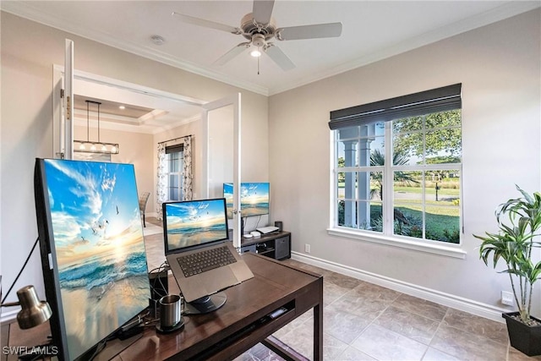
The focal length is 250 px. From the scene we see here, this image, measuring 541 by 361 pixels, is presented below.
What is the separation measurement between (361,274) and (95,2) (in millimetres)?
4111

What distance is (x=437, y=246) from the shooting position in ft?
8.90

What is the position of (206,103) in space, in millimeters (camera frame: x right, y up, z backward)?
(-892, 1075, -3477)

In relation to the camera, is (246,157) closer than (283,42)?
No

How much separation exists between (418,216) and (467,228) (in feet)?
1.63

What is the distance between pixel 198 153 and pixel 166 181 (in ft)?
7.26

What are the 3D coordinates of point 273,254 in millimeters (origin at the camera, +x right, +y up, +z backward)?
(46, -1147, -3836)

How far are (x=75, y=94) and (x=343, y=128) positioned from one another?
4537 mm

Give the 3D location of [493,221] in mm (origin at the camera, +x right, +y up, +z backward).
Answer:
(2126, -395, -2375)

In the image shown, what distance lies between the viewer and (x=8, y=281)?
225 cm

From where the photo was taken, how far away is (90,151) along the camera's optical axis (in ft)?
20.3

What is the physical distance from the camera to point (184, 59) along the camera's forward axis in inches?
129

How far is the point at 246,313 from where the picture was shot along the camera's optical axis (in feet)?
3.56

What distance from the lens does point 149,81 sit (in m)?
3.08

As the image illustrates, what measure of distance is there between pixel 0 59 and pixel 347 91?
3.67 m

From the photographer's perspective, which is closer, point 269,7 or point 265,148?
point 269,7

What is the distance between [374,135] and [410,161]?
1.83ft

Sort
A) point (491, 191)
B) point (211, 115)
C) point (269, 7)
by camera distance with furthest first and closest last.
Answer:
point (211, 115)
point (491, 191)
point (269, 7)

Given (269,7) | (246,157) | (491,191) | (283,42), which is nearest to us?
(269,7)

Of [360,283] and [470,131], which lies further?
[360,283]

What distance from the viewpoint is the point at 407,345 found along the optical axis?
2027mm

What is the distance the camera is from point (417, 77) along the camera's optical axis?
9.29ft

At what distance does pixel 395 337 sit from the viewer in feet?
6.96
